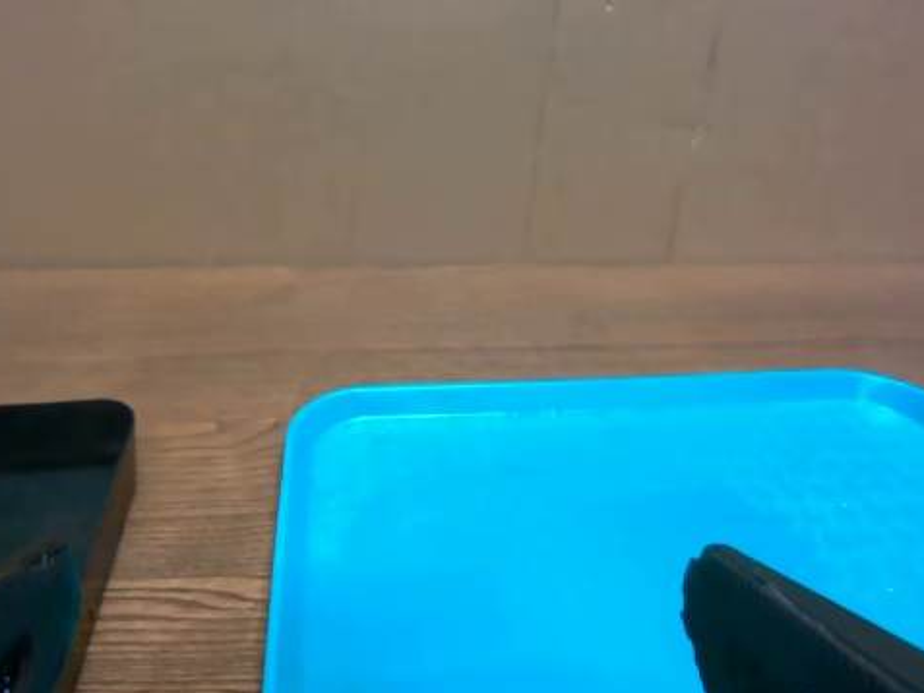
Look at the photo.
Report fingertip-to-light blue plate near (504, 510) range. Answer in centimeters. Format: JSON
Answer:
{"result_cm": 24.7}
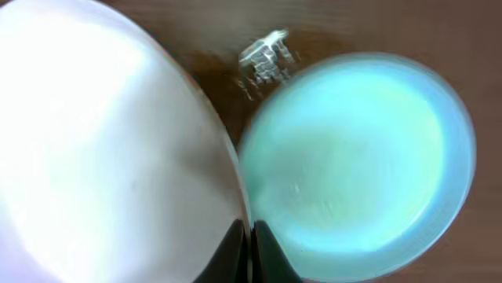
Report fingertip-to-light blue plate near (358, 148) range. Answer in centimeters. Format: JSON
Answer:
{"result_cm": 14.7}
